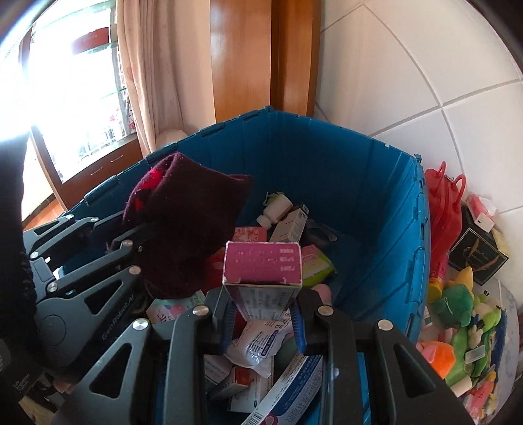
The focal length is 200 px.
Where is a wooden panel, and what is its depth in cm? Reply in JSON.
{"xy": [242, 59], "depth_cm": 53.2}
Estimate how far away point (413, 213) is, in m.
0.20
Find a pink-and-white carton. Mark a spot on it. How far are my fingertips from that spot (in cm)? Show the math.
Where the fingertips would meet: at (263, 275), depth ≈ 12.9 cm
Pink-and-white carton: at (261, 271), depth ≈ 7.2 cm
Ahead = object depth − fingertip depth = 7.2 − 12.9 = -5.7 cm
Right of the fingertips ≈ -0.1 cm
Down from the fingertips ≈ -1.8 cm
Distance = √(ahead² + right² + down²) = √((-5.7)² + (-0.1)² + (-1.8)²) = 6.0 cm
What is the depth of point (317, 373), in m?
0.15
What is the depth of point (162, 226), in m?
0.15
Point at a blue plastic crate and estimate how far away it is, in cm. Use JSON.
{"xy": [376, 196], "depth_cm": 43.5}
